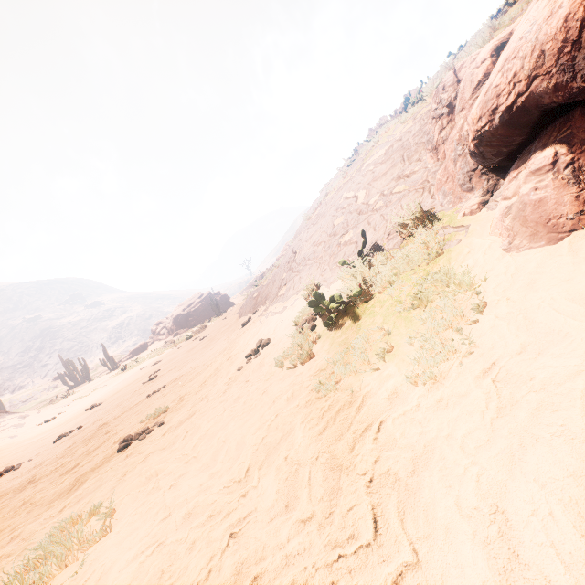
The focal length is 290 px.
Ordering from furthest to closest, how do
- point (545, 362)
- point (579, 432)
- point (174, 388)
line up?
point (174, 388) > point (545, 362) > point (579, 432)

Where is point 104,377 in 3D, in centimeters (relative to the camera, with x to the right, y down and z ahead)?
(-2089, 940, 3253)

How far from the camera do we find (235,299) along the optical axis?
60312 millimetres

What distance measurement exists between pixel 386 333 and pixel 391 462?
4.84ft

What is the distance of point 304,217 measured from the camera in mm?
13031

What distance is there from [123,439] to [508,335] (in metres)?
5.97

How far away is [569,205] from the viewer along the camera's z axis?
238 cm

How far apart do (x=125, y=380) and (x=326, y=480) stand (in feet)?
58.5

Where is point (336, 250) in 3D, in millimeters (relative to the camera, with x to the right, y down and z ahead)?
(1052, -987, 6941)

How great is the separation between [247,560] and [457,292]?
2.66 metres

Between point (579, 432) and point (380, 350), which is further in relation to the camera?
point (380, 350)

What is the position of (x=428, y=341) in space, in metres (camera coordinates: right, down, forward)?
(1.17, 0.42, 2.53)

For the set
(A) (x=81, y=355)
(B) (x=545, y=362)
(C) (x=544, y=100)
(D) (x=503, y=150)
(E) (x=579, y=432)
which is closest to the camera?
(E) (x=579, y=432)

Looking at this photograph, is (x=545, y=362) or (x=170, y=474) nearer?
(x=545, y=362)

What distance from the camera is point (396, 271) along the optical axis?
13.5ft

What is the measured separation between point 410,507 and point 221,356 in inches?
290

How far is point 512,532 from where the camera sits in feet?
3.86

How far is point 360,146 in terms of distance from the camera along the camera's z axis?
13797 mm

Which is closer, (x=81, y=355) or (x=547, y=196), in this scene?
(x=547, y=196)

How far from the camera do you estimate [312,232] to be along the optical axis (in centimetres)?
951

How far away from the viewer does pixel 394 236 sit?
199 inches

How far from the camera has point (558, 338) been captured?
178 cm

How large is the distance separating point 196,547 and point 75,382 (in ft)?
183
